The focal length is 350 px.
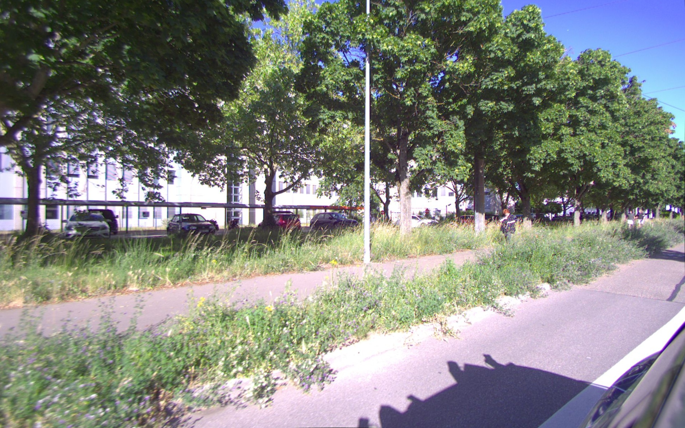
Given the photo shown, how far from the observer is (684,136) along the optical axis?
137ft

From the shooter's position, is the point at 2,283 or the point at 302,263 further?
the point at 302,263

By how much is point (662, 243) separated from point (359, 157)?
42.4 feet

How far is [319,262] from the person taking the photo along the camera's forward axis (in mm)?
9195

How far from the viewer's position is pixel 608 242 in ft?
32.2

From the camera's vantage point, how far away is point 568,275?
23.8ft

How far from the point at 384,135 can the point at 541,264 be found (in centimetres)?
664

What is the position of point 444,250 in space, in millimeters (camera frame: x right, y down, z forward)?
(3609, 1325, 12033)

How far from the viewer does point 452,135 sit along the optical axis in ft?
35.6

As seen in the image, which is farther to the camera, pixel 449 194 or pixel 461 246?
pixel 449 194

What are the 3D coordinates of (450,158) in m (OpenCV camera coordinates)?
(4.14, -1.81, 13.08)

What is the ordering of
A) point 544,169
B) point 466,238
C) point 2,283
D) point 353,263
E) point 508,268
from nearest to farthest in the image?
point 2,283 → point 508,268 → point 353,263 → point 466,238 → point 544,169

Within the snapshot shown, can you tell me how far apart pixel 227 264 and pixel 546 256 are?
23.5 ft

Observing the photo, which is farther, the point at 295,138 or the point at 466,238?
the point at 295,138

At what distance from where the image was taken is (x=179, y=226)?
60.1 feet

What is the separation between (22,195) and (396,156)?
132 feet

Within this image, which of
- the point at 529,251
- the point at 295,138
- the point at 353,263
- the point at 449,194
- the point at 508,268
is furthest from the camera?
the point at 449,194

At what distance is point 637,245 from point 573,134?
751 cm

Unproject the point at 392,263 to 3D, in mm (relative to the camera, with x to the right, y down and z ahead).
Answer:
(1429, 1355, 9303)

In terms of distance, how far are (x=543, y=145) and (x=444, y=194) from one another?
58.7 meters

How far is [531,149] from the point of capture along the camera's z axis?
573 inches

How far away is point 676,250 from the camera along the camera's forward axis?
1454cm

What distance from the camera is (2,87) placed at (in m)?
5.21
